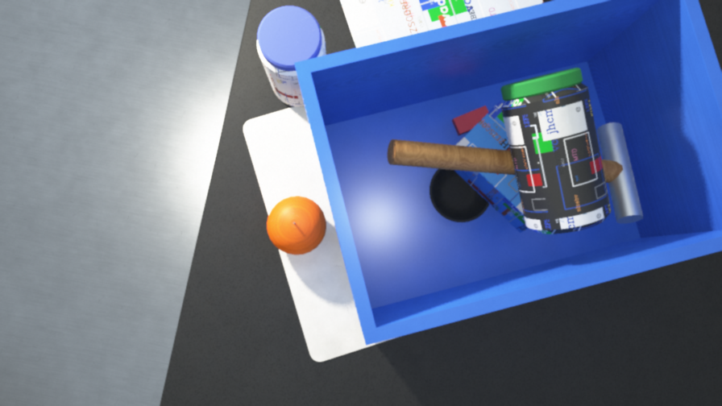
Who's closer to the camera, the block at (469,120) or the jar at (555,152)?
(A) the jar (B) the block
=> (A)
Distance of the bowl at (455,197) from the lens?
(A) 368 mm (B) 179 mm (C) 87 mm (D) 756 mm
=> (D)
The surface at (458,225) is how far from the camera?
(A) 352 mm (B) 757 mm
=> (B)
